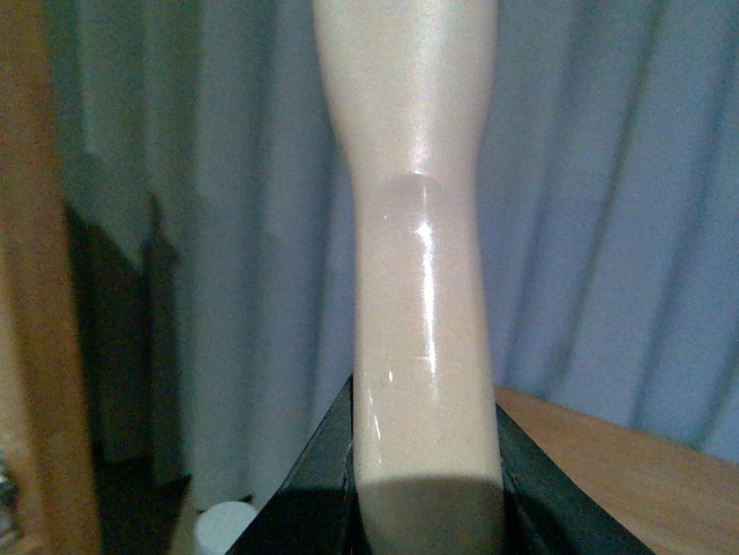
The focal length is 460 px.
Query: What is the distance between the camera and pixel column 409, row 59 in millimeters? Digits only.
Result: 89
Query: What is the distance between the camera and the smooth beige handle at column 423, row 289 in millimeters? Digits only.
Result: 77
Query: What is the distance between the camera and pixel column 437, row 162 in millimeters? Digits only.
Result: 85
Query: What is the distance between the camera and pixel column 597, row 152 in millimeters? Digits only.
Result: 550
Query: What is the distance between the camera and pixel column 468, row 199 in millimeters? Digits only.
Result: 86
